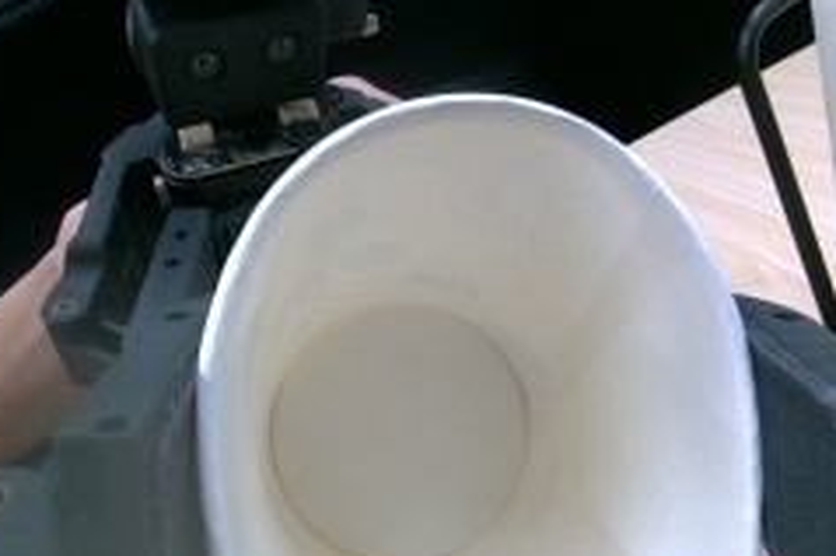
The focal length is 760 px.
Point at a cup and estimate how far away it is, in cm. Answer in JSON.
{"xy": [456, 403], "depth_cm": 14.5}
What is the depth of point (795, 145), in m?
0.43
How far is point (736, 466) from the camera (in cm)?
8.5
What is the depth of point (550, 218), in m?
0.10
